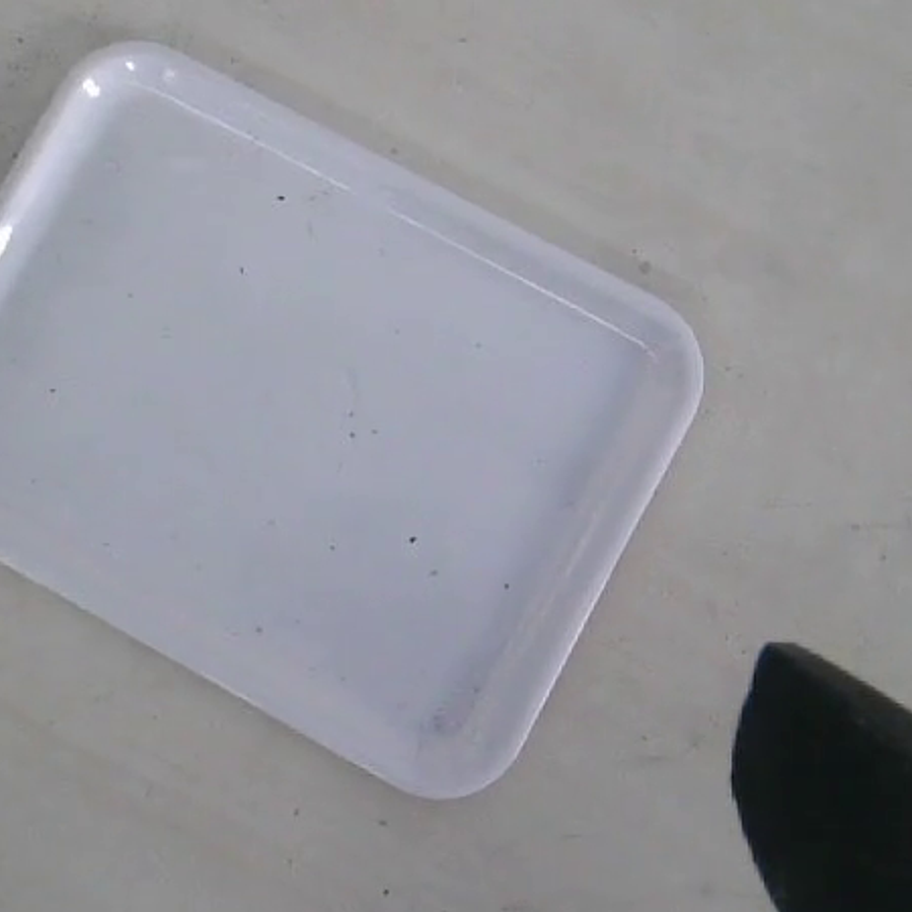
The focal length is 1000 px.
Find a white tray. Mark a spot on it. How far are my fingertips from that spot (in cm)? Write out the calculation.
Where the fingertips would meet: at (327, 708), depth ≈ 12.0 cm
White tray: at (307, 420), depth ≈ 37.1 cm
Ahead = object depth - fingertip depth = 37.1 - 12.0 = 25.1 cm
Right of the fingertips ≈ -0.9 cm
Down from the fingertips ≈ -4.0 cm
Straight-line distance = sqrt(ahead^2 + right^2 + down^2) = sqrt(25.1^2 + (-0.9)^2 + (-4.0)^2) = 25.4 cm
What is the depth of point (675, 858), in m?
0.35
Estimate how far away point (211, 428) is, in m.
0.37
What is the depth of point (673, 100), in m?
0.38
